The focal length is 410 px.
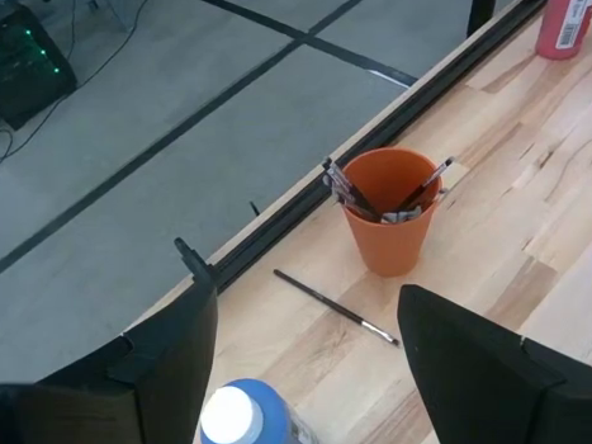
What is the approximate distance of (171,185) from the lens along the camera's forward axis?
1.802 metres

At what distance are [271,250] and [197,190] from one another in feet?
4.500

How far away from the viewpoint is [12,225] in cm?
186.7

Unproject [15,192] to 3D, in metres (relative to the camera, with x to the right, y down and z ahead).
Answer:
(-1.421, -0.151, 2.007)

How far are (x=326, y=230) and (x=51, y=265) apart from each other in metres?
1.623

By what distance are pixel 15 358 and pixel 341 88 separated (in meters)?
1.751

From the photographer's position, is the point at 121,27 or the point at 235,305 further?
the point at 121,27

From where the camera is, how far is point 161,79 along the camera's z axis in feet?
7.606

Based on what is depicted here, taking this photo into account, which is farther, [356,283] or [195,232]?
[195,232]

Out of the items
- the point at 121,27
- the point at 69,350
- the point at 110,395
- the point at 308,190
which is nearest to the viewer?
the point at 110,395

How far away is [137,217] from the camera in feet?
5.671

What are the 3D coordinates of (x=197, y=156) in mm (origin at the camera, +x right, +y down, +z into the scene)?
(-459, -301, 1882)

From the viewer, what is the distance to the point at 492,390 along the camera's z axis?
7.1 centimetres

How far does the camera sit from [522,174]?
1.450 feet

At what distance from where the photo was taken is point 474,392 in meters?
0.076

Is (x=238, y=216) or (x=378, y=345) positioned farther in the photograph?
(x=238, y=216)

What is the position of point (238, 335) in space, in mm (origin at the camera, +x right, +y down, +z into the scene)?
(-56, 111, 399)

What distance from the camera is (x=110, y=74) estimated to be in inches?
97.21

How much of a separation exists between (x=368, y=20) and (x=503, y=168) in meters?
2.057

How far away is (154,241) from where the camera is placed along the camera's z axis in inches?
64.33

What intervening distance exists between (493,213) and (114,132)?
2.105 m

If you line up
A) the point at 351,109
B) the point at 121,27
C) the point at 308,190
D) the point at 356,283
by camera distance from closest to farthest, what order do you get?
the point at 356,283 < the point at 308,190 < the point at 351,109 < the point at 121,27

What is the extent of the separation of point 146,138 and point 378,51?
1.240m
